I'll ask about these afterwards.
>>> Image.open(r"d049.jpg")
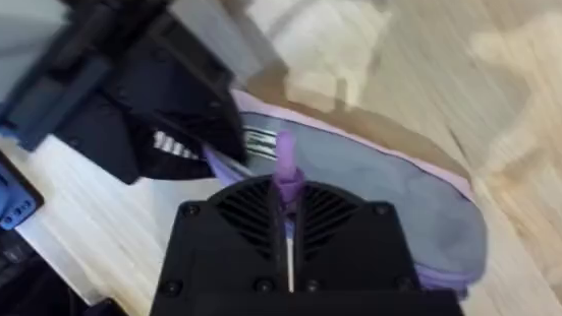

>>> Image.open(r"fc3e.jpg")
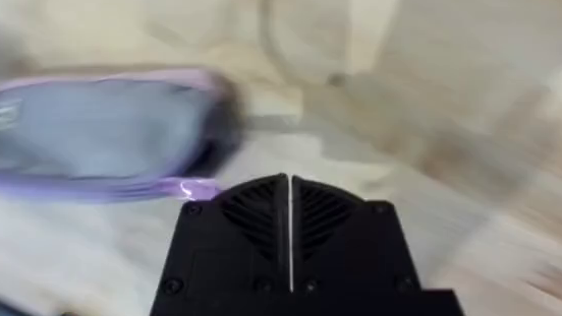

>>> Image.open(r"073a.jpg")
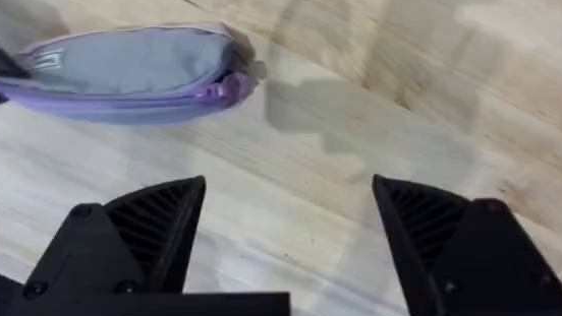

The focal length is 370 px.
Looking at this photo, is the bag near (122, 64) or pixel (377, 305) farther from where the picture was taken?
Pixel (377, 305).

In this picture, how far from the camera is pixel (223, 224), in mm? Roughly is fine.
438 mm.

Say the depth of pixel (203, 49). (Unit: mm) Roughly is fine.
308 mm.

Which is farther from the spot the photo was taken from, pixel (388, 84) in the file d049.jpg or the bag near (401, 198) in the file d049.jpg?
Pixel (388, 84) in the file d049.jpg.

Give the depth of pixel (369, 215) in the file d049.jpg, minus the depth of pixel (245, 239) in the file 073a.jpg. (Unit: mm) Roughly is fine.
-295 mm.

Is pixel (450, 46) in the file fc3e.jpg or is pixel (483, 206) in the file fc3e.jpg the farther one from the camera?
Pixel (483, 206) in the file fc3e.jpg.

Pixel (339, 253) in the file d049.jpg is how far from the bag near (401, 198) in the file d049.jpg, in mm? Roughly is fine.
122 mm.

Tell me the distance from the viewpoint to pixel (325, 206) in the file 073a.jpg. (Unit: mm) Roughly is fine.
410 mm.

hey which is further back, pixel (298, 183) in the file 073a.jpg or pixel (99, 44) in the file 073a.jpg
Pixel (298, 183) in the file 073a.jpg.

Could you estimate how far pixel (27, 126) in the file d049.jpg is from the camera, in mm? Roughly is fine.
176 mm.

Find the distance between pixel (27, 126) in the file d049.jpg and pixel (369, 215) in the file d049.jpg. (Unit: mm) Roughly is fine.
162 mm.

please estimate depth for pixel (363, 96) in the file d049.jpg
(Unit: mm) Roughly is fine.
283 mm.

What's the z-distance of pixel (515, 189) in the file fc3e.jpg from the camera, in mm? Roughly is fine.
273 mm.

